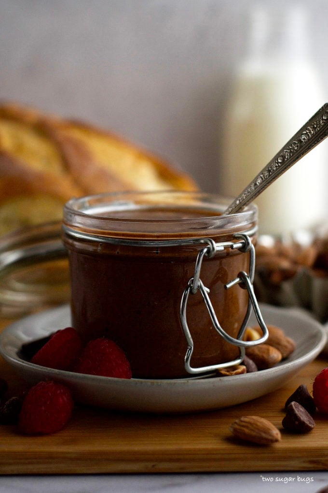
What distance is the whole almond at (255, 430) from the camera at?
34.7cm
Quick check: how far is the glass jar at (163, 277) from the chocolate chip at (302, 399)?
8.0cm
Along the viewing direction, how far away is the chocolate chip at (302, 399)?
37.4cm
